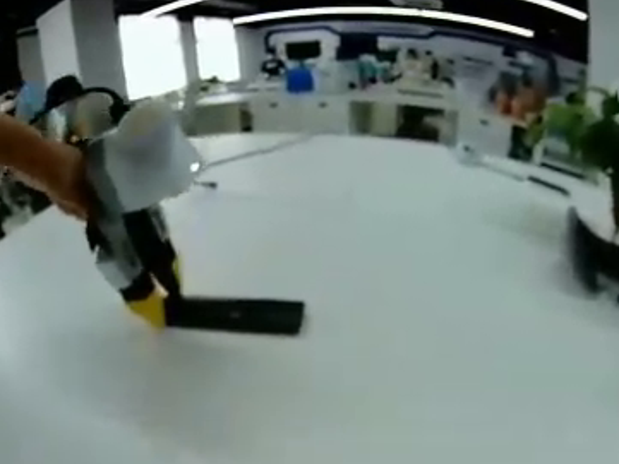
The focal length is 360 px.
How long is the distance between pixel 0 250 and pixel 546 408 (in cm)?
93.6

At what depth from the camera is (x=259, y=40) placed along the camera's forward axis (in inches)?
199.31

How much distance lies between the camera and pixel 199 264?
0.436m

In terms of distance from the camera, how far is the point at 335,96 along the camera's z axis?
8.502 feet

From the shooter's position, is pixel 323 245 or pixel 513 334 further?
pixel 323 245

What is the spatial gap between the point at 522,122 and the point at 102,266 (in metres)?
2.731

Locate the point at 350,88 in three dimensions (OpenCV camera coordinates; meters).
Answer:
(0.398, -1.422, 3.326)

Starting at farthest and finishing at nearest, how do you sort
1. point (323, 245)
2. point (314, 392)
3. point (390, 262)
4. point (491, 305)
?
point (323, 245)
point (390, 262)
point (491, 305)
point (314, 392)

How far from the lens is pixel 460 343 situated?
0.297 metres

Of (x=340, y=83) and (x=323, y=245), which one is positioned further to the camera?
(x=340, y=83)

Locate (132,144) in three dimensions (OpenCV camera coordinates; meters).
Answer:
(-0.115, -0.066, 0.221)

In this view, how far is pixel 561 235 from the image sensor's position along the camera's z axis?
20.20 inches

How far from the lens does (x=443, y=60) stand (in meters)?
4.173

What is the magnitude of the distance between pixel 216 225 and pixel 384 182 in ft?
1.097

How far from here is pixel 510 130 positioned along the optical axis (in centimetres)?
225.7

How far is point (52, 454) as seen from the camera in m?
0.189

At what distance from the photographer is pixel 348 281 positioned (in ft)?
1.274

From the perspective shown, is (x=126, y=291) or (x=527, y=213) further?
(x=527, y=213)

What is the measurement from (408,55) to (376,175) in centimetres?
445.4

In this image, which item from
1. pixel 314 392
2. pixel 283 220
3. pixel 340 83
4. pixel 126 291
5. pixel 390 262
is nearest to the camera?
pixel 314 392

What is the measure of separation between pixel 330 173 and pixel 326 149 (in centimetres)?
22.4

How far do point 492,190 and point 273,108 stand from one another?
233.5cm

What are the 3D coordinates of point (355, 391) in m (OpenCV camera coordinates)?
(0.036, 0.119, 0.253)
